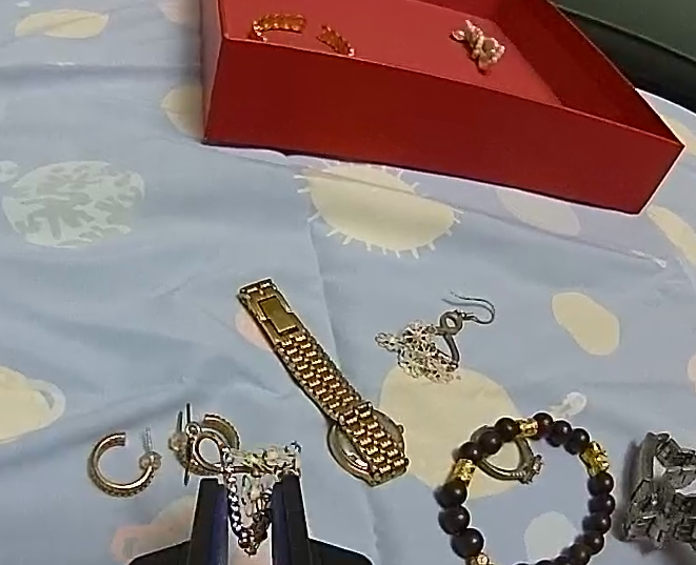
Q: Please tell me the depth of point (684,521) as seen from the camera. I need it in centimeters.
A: I'd say 18.8 centimeters.
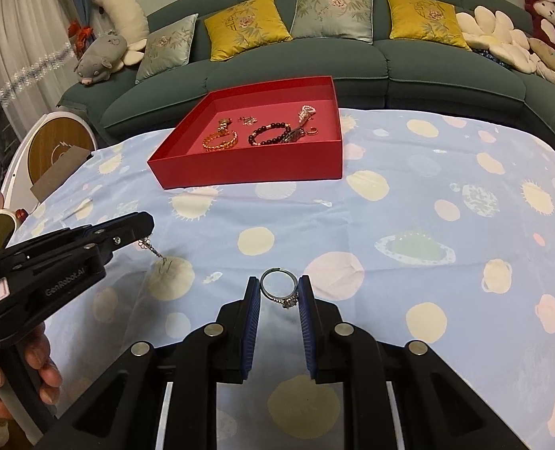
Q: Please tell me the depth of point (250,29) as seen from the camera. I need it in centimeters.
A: I'd say 92.2 centimeters.
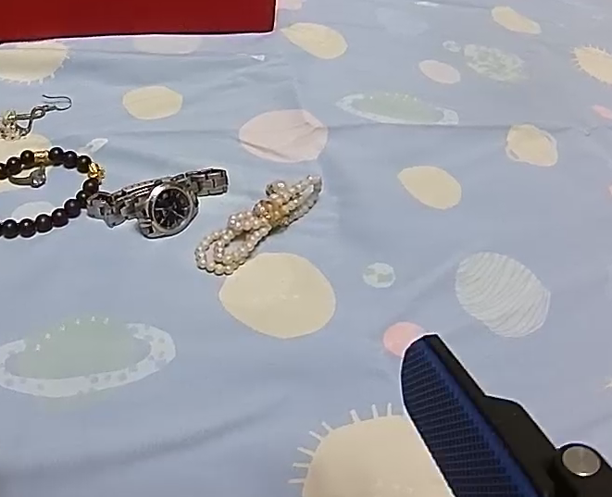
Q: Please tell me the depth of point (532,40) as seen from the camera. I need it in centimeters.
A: I'd say 42.2 centimeters.
